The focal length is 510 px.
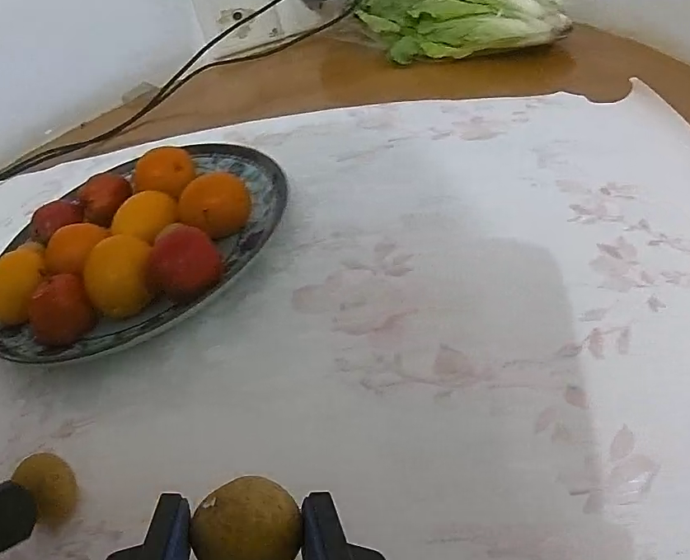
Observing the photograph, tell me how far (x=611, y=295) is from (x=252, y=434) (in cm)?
14.7

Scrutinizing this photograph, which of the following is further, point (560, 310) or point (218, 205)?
point (218, 205)

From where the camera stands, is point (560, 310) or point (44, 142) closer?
point (560, 310)

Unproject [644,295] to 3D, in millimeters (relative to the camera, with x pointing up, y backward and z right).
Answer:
(0, -181, 122)

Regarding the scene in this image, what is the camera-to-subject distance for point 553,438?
0.476 ft

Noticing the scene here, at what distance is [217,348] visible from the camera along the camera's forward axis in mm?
193

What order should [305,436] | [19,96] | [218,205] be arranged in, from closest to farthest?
1. [305,436]
2. [218,205]
3. [19,96]

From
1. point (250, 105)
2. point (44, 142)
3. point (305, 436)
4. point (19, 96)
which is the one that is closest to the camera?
point (305, 436)

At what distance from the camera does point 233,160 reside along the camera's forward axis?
0.930 feet

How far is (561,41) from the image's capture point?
1.528 ft

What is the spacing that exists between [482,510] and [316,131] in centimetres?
26.5

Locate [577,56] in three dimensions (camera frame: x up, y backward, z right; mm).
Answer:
(224, -426, 231)

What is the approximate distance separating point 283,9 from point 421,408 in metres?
0.53

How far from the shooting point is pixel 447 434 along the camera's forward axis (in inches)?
6.00

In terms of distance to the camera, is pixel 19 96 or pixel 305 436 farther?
pixel 19 96

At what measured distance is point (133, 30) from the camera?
1.561 feet

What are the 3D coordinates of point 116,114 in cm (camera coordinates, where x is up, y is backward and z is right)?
(18.7, -48.7, -23.2)

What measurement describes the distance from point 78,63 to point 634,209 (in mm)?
522

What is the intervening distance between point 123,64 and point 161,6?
0.08 meters

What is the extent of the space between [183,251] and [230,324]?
0.119 ft

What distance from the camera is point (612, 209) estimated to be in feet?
0.73

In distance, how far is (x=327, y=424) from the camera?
6.33 inches

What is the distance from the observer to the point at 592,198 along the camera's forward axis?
23.0 centimetres
